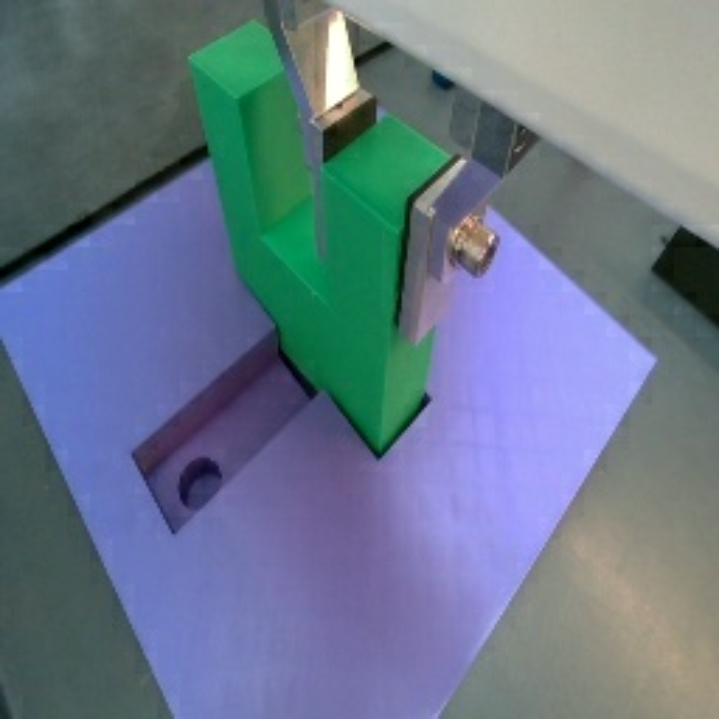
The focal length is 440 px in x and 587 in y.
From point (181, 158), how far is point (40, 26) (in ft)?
0.314

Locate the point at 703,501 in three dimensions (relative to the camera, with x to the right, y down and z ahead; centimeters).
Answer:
(19.6, 5.8, 24.2)

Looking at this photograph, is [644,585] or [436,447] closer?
[436,447]

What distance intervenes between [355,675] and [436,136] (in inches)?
12.51

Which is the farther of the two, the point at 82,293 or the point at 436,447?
the point at 82,293

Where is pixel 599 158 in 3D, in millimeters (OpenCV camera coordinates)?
(37, -23, 64)

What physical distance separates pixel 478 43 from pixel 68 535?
0.781ft

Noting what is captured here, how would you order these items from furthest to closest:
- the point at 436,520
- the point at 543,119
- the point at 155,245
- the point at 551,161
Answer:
the point at 551,161
the point at 155,245
the point at 436,520
the point at 543,119

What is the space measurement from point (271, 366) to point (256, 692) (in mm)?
112

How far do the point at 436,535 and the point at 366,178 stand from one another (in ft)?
0.345

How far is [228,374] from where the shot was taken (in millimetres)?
200

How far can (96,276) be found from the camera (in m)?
0.214

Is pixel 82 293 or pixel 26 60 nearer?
pixel 82 293

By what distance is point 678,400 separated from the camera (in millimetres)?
269

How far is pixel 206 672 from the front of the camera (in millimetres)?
147

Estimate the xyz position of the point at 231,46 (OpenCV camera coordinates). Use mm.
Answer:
(-45, -89, 164)

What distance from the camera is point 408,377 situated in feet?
0.569

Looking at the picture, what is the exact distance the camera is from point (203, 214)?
9.30 inches

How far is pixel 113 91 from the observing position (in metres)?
0.295

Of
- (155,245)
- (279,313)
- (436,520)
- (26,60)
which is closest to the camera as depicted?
(436,520)

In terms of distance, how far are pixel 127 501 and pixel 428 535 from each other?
0.385 feet

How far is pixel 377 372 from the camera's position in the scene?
15.8 cm

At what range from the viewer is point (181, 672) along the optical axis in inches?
5.79
